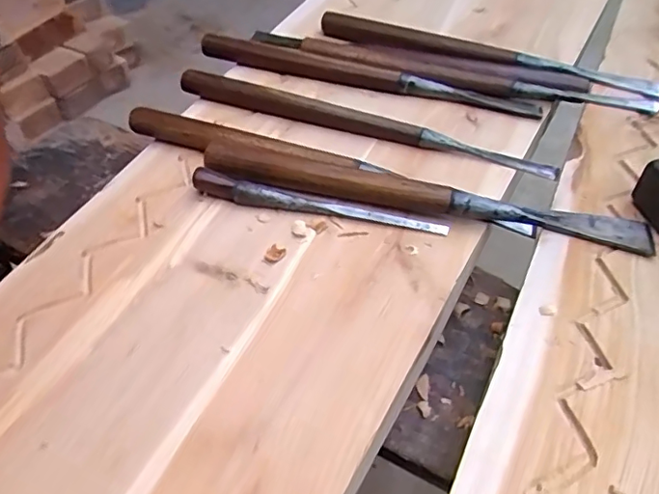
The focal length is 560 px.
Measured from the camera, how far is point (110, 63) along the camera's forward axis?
57.77 inches

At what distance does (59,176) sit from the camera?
1.471 feet

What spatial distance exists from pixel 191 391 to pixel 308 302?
0.227 ft

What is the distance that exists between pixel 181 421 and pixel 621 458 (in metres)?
0.18

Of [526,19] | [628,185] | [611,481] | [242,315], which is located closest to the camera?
[611,481]

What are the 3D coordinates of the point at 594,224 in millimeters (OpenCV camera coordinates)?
(144, -12, 300)

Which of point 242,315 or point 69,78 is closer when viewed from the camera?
point 242,315

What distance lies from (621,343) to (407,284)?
4.05 inches

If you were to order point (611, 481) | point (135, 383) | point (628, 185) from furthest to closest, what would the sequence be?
1. point (628, 185)
2. point (135, 383)
3. point (611, 481)

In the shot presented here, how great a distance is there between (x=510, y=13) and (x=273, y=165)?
0.29 metres

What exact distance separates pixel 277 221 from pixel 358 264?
55 millimetres

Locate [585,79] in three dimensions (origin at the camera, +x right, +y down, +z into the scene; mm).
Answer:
(184, -121, 399)

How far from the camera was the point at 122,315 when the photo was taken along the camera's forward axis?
27.4 cm

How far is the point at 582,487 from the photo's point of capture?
0.695ft

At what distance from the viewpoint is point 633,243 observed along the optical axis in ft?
0.96

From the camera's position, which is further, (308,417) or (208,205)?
(208,205)

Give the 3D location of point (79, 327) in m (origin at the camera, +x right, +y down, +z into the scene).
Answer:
(-0.118, 0.038, 0.270)

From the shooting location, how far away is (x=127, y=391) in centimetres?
24.9

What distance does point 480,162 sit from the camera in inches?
14.23

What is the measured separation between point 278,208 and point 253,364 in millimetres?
99

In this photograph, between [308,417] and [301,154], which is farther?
[301,154]

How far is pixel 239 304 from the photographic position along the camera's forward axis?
11.08 inches

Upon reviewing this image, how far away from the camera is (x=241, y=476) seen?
22.5cm
